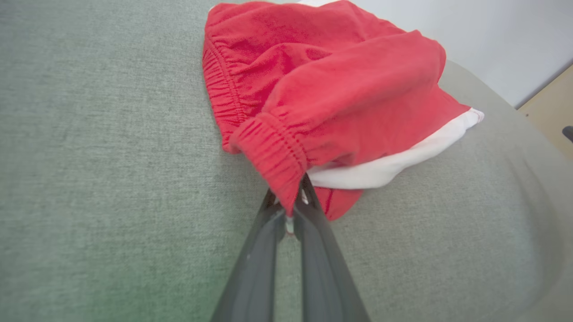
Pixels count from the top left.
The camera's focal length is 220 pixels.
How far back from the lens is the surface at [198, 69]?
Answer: It's about 16.4 cm away.
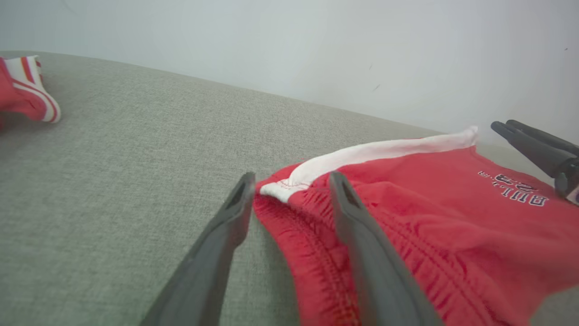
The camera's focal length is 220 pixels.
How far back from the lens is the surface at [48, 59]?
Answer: It's about 23.9 cm away.
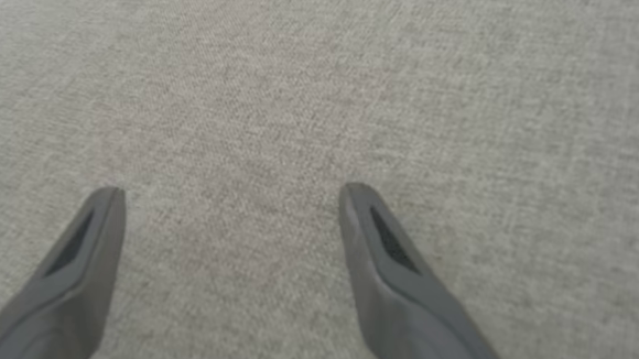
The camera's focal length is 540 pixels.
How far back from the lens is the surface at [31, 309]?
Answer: It's about 7.6 cm away.
